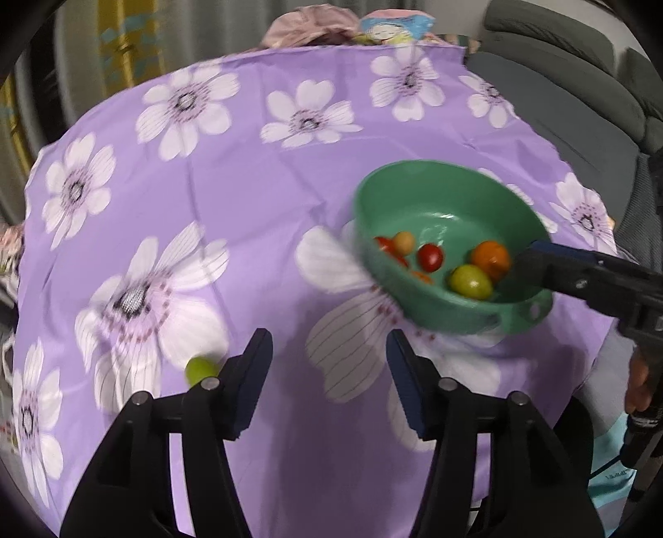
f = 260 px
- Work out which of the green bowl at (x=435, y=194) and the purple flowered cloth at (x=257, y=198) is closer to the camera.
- The green bowl
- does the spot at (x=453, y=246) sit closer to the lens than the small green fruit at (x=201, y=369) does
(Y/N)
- N
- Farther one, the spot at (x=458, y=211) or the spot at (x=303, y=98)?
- The spot at (x=303, y=98)
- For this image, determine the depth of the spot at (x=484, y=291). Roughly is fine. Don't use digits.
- Eight inches
